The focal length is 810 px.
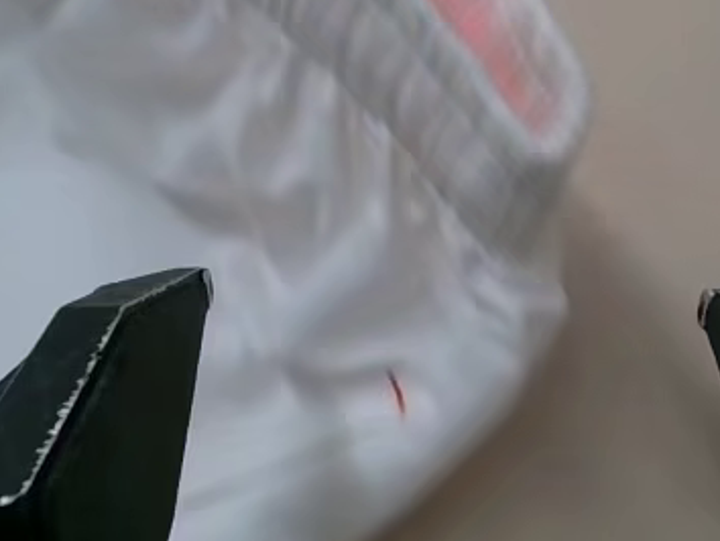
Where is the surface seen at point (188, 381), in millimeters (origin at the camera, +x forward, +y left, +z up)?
(89, 19, -12)

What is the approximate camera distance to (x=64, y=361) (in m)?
0.069

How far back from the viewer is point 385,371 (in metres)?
0.120

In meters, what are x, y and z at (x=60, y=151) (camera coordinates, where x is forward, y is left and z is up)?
(0.182, 0.067, 0.027)

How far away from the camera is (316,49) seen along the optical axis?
0.115 m

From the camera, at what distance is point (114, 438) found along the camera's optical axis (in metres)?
0.068

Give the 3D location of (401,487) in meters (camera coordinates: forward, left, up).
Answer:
(0.116, -0.006, -0.031)

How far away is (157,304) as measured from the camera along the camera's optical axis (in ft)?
0.259

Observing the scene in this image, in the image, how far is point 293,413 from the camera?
4.94 inches

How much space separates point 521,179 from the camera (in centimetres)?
10.1

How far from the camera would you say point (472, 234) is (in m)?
0.111

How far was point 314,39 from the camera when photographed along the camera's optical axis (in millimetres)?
114
